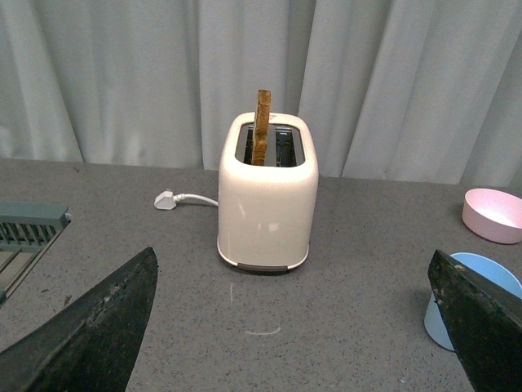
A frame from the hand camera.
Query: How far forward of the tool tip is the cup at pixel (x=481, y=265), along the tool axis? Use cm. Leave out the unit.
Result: 22.4
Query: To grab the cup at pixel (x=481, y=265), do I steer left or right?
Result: right
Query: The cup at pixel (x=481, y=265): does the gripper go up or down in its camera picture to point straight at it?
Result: down
